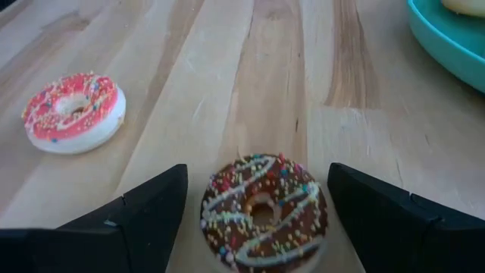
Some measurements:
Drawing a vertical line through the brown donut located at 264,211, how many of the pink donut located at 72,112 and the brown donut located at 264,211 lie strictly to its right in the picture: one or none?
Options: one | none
none
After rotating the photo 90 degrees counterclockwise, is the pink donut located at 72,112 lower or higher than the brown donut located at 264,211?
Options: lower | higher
lower
